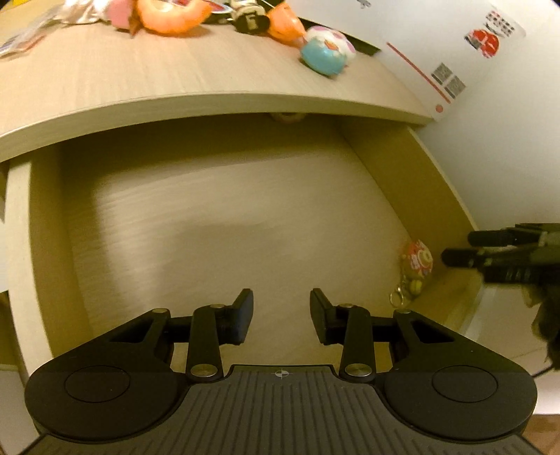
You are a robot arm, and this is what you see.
**Question:** Need to know the nearer one: the keychain toy at (416,260) or the pale wooden drawer at (210,217).
**Answer:** the pale wooden drawer

**Question:** Give me the direct distance from the pale wooden drawer at (210,217) to the spot at pixel (367,128).
**Answer:** roughly 27.2 cm

**Question:** Along the camera's viewing axis, how much farther is the spot at pixel (396,188) than the spot at pixel (152,439)?
**Answer:** roughly 32.6 cm

**Question:** how far apart the keychain toy at (416,260) and the spot at pixel (337,138)
**Answer:** roughly 21.9 cm

**Question:** Which is farther out, the spot at pixel (175,35) or the spot at pixel (198,433)?
**Answer:** the spot at pixel (175,35)

**Question:** farther from camera: the spot at pixel (367,128) than the spot at pixel (234,226)? Reply YES or NO.
**Answer:** YES

**Question:** Is the gap between the camera and the spot at pixel (337,138) smaller than 70 cm? Reply YES or NO.
**Answer:** YES

**Question:** How far apart, point to point, are the spot at pixel (152,439) and the spot at pixel (234,226)?
**Answer:** roughly 21.9 cm

